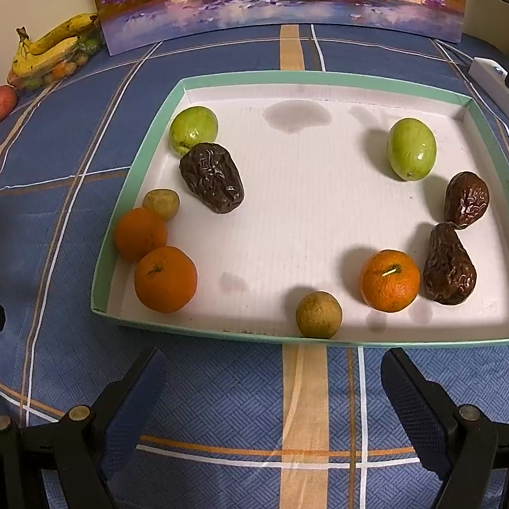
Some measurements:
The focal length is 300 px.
### Between the green fruit @ <409, 140> and the image centre, which has the larger pixel x-coordinate, the centre or the object?
[A] the object [B] the centre
A

### Of two statements, 'the power strip is left of the centre' and 'the power strip is right of the centre', which is true, the first or the second?
[A] the second [B] the first
A

### In 'from the camera, the green fruit @ <409, 140> is on the ___ of the small brownish-green fruit @ <317, 314>', which option is correct, left or right?
[A] left [B] right
B

### Flicking between left and right images of a stereo camera here, which would appear to jump less: the power strip or the small brownish-green fruit @ <317, 314>?
[A] the power strip [B] the small brownish-green fruit
A

### When the power strip is dragged toward the photo's centre, which side of it leads, right or left?
[A] right [B] left
B

